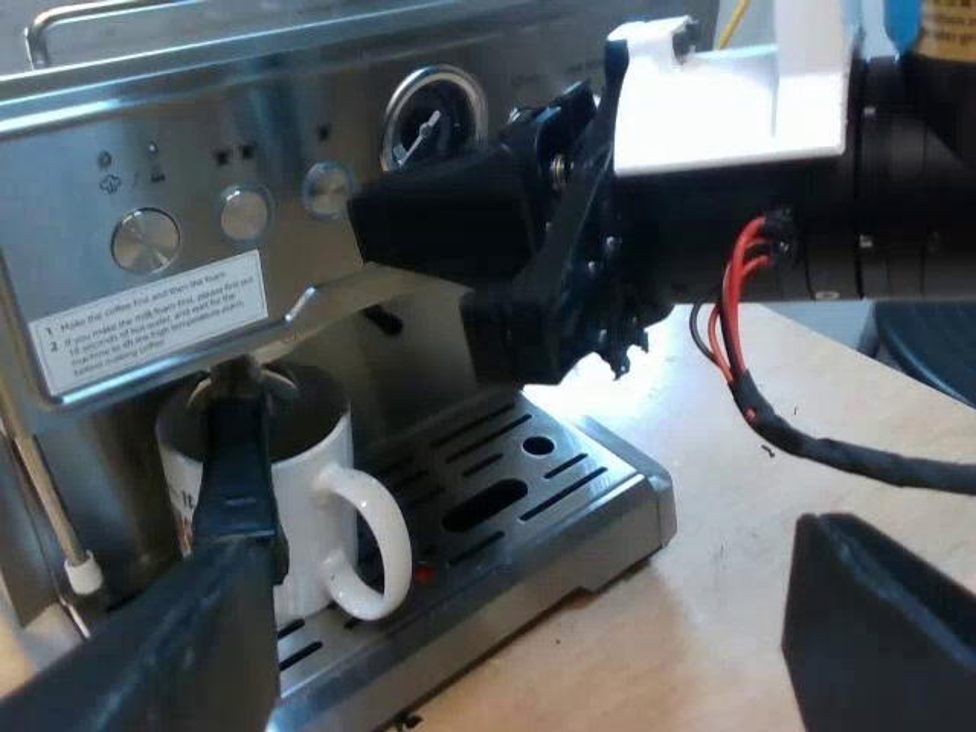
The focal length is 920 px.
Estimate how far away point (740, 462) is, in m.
0.621
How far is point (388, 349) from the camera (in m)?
0.496
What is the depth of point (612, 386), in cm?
68.4
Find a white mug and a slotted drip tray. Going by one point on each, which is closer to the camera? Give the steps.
White mug: at (321, 491), depth ≈ 38.5 cm
Slotted drip tray: at (526, 514), depth ≈ 48.7 cm
Compare the depths: 38.5 < 48.7
Answer: white mug
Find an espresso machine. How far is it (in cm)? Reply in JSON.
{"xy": [191, 141], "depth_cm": 25.5}
